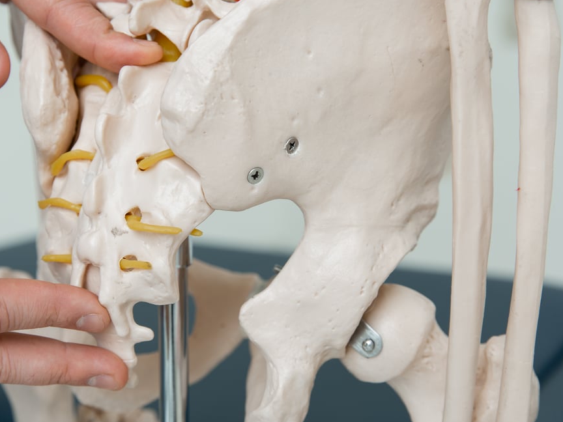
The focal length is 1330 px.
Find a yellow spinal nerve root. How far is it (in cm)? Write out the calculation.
Pixel: (148, 228)
Opposite edges: (126, 219), (180, 233)
Span in the image = √((180 - 126)² + (233 - 219)²) = 56 px
Physical span ≈ 2.2 cm
Depth = focal length · physical span / span in the image = 1330 · 2.2 / 56 = 52.3 cm
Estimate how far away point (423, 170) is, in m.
0.556
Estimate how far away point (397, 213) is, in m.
0.551
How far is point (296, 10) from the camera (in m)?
0.501
